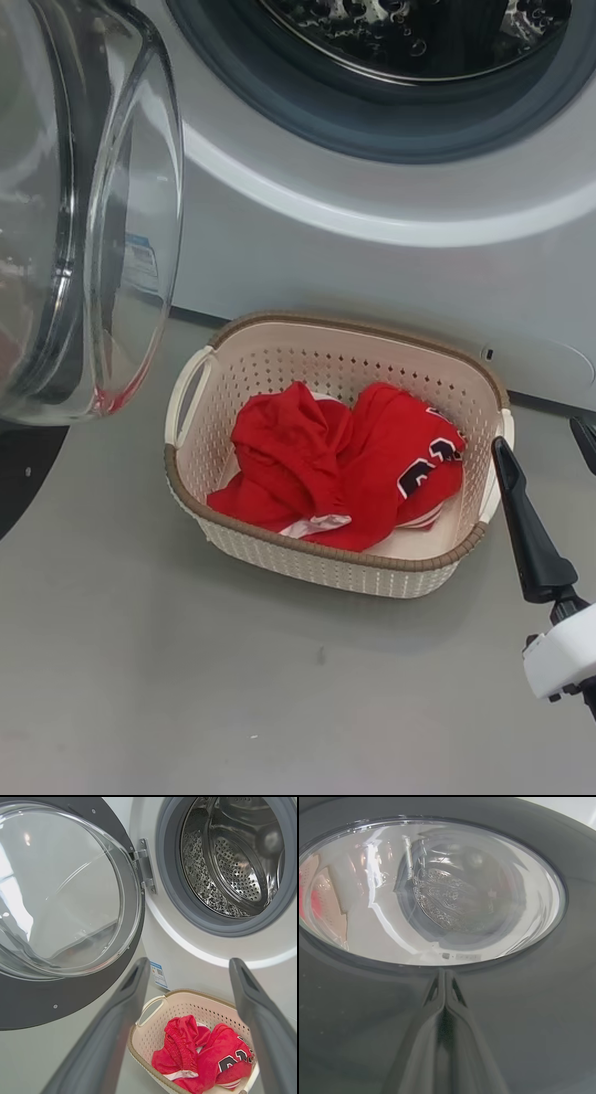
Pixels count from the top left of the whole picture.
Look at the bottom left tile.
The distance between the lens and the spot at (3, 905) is 33 cm.
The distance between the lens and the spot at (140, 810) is 49 cm.
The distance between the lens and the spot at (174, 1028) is 54 cm.
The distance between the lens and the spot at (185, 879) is 53 cm.
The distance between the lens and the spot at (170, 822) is 46 cm.
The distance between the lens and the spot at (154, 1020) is 57 cm.
